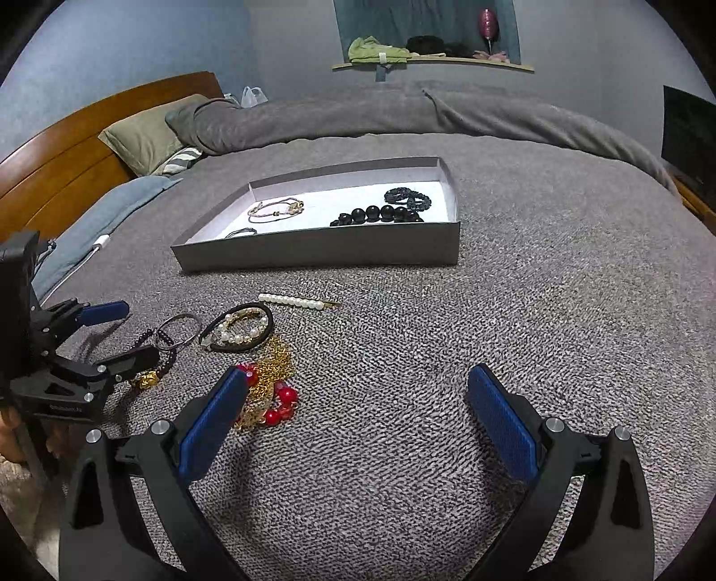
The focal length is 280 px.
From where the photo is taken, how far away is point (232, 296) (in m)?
0.22

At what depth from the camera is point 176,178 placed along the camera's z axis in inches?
30.79

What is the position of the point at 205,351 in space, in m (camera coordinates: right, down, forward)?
(-0.105, 0.041, 0.171)

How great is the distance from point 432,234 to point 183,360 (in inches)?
7.93

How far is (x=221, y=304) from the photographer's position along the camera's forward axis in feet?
0.70

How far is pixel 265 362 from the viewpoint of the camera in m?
0.15

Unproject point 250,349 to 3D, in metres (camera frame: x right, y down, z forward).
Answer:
(-0.067, 0.036, 0.166)

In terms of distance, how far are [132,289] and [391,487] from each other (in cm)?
35.4

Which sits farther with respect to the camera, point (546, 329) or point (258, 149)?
point (258, 149)

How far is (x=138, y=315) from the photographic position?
0.723ft

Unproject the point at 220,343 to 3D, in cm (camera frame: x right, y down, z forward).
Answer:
(-9.4, 3.5, 17.5)

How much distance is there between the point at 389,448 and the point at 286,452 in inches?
1.87

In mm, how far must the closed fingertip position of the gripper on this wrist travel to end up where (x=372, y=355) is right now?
22

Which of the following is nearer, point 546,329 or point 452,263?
point 546,329

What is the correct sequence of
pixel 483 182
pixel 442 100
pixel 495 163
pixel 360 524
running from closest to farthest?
pixel 360 524 → pixel 483 182 → pixel 495 163 → pixel 442 100

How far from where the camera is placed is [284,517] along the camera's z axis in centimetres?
8.8

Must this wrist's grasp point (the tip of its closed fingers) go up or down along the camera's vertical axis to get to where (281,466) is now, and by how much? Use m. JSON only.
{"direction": "down", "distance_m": 0.043}

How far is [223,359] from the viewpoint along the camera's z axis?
0.532 ft

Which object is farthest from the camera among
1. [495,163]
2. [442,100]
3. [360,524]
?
[442,100]

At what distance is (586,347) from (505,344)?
0.181 feet

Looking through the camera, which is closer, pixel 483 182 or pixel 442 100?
pixel 483 182

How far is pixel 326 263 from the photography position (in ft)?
0.74

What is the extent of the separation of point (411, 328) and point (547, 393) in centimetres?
8.7

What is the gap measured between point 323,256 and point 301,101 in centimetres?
107.6

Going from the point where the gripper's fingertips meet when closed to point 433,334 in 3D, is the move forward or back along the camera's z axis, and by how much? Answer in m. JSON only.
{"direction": "forward", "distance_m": 0.023}

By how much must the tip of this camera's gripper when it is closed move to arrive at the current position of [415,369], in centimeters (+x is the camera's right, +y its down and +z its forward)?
(3.0, 0.3, 0.7)

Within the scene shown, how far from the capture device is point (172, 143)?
2.927ft
